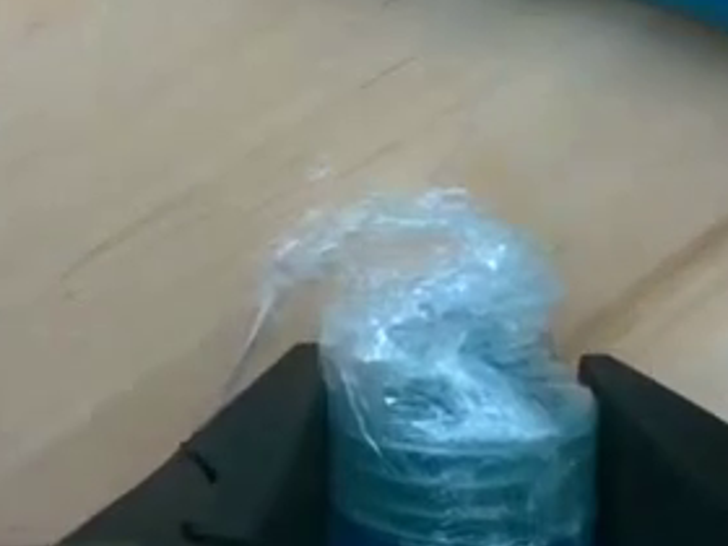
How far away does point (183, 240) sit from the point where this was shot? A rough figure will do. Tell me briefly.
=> Roughly 113 mm from the viewpoint.
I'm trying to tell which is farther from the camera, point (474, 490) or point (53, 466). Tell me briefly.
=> Looks like point (53, 466).
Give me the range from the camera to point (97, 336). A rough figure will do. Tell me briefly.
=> I'd say 114 mm.
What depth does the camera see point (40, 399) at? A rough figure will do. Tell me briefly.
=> I'd say 114 mm.
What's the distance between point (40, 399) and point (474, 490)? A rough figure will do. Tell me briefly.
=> 60 mm
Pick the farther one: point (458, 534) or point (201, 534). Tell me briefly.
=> Point (458, 534) is further away.
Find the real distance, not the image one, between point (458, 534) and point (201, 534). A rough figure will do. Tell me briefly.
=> It's about 37 mm.
